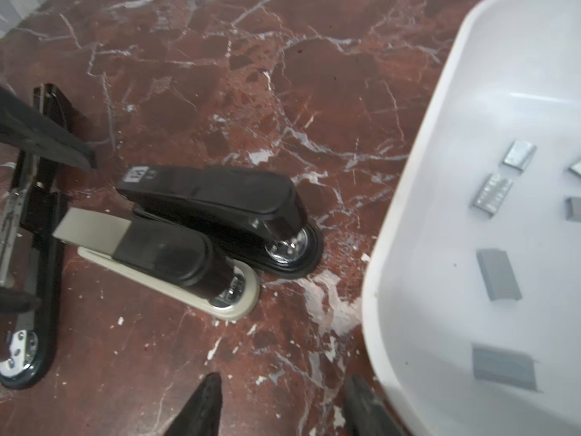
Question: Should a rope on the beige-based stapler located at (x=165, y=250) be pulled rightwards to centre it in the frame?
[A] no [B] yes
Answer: [B] yes

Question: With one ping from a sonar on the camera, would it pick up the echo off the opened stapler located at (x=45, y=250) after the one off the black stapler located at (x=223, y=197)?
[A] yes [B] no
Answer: [A] yes

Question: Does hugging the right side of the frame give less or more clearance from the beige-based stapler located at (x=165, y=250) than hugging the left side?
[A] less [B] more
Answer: [B] more

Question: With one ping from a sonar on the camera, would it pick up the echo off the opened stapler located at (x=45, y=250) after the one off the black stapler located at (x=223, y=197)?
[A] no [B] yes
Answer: [B] yes

